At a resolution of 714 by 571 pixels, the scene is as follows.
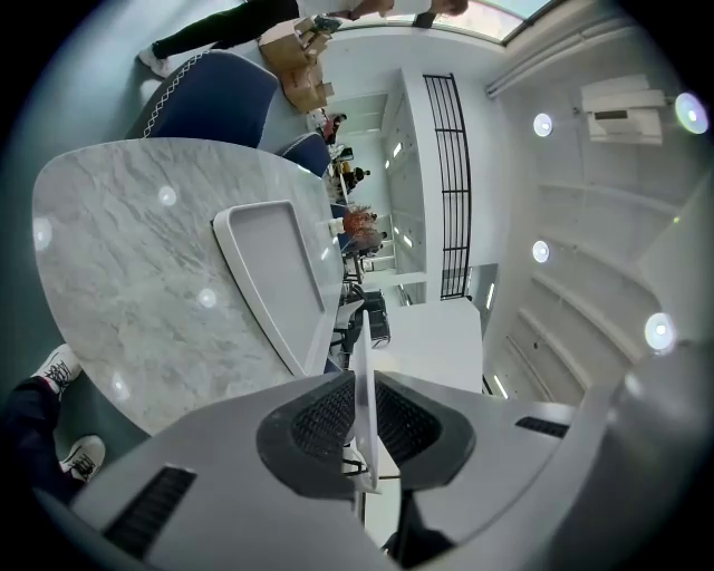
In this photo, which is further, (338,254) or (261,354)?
(338,254)

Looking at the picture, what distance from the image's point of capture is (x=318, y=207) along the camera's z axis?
730 millimetres

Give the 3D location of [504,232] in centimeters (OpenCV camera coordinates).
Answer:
(379.0, -142.7, 354.0)

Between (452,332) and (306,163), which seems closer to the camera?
(306,163)

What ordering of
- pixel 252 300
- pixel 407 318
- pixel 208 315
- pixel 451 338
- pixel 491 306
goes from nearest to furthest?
1. pixel 208 315
2. pixel 252 300
3. pixel 451 338
4. pixel 407 318
5. pixel 491 306

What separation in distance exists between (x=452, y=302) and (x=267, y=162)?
4.687 m

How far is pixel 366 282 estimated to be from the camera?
419.6 centimetres

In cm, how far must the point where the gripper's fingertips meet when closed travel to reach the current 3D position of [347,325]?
139.8

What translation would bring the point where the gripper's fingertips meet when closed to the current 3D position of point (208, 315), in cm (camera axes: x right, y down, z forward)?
(-20.9, -1.6, 6.6)

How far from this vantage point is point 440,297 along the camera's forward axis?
4.465m

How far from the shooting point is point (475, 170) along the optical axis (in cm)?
299.3

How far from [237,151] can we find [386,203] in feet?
19.918

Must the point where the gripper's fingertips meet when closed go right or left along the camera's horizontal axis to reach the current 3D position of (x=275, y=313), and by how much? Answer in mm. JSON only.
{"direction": "left", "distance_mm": 180}

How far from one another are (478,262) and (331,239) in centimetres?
461.3

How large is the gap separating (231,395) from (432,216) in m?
4.322

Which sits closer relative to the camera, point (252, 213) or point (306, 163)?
point (252, 213)

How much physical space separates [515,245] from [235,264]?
5.537 meters

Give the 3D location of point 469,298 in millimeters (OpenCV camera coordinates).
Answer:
(3178, 346, 4460)

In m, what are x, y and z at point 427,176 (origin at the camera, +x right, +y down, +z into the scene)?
(1.509, -2.480, 3.267)

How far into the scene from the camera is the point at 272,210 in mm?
335

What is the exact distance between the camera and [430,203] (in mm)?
3518

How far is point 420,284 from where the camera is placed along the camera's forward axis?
4.518m

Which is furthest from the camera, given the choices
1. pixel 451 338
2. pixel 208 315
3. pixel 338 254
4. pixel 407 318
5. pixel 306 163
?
pixel 407 318

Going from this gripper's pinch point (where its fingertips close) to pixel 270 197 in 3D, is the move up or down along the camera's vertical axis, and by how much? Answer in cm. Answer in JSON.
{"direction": "up", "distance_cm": 26.6}

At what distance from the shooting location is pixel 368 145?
4.679 metres

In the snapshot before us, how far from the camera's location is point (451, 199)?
344.1 centimetres

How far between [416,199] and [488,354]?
5902 mm
